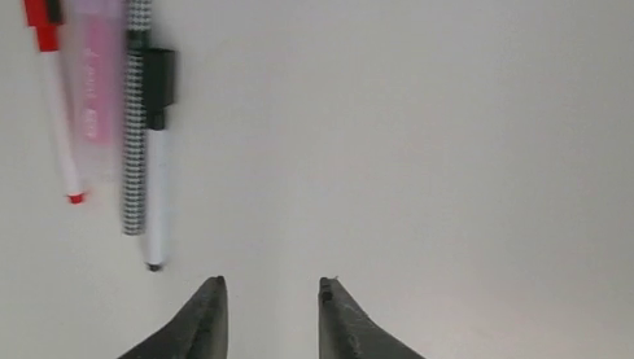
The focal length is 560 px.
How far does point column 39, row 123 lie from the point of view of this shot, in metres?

I'd say 0.262 m.

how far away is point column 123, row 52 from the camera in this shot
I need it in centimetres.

Roughly 23.7 cm.

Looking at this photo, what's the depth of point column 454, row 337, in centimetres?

Looks like 25.0 cm.

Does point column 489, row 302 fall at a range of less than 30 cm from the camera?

yes

